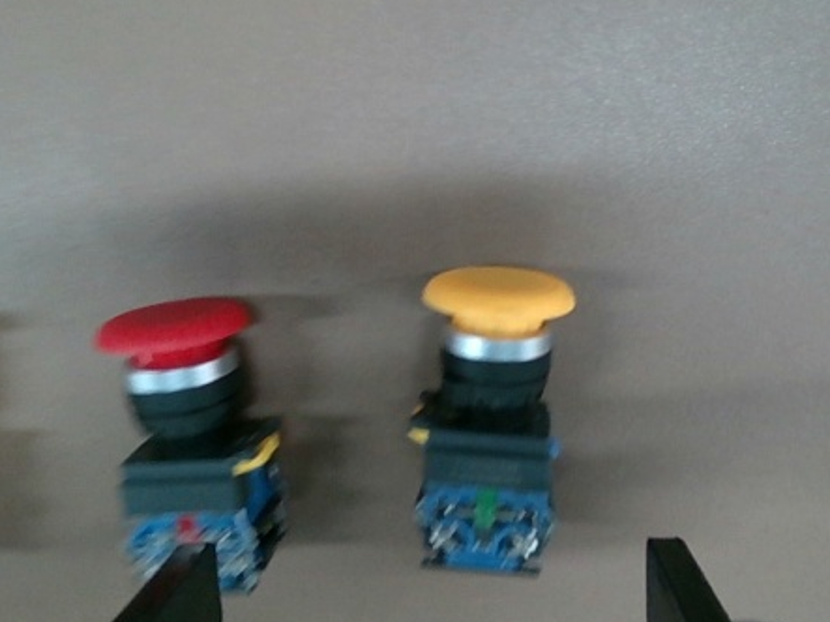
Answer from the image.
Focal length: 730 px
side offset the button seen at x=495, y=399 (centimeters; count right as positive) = 1.5
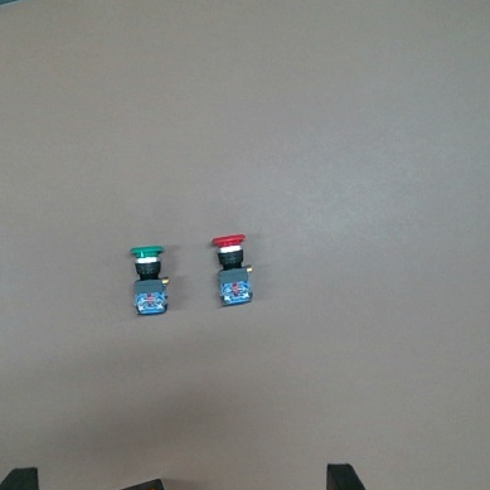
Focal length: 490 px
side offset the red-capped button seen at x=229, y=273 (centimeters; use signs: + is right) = 3.0
